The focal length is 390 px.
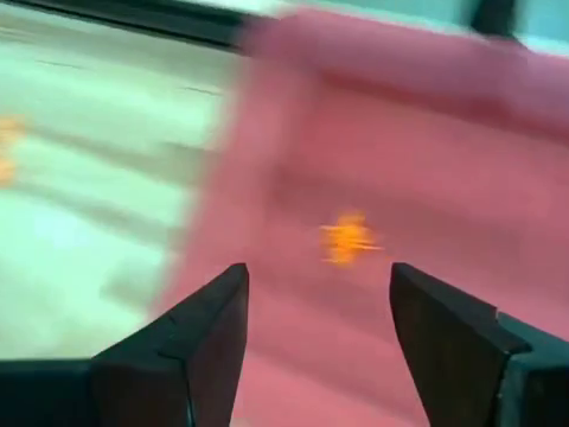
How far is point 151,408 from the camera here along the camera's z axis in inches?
1.84

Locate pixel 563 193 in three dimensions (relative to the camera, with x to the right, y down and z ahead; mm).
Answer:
(145, -10, 196)

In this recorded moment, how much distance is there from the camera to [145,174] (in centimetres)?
26.1

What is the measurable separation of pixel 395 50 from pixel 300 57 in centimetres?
5.0

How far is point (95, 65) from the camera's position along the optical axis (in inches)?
11.10

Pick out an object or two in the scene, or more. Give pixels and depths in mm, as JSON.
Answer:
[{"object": "pink tray", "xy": [566, 154], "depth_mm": 197}, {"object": "orange trinket", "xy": [349, 239], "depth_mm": 221}]

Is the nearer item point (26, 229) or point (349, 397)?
point (349, 397)

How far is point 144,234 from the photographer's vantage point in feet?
0.838

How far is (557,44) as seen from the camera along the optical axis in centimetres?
20.9

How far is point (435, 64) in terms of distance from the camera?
18.2 cm

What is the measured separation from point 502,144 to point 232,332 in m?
0.189

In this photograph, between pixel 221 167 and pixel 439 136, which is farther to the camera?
pixel 221 167

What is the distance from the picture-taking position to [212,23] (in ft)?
0.834

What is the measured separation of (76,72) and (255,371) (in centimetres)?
24.9

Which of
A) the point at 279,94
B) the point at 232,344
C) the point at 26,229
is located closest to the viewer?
the point at 232,344

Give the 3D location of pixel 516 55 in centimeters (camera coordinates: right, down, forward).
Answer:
(9.8, -6.7, 15.9)

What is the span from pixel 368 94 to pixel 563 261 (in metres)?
0.138

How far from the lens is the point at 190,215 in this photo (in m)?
0.249
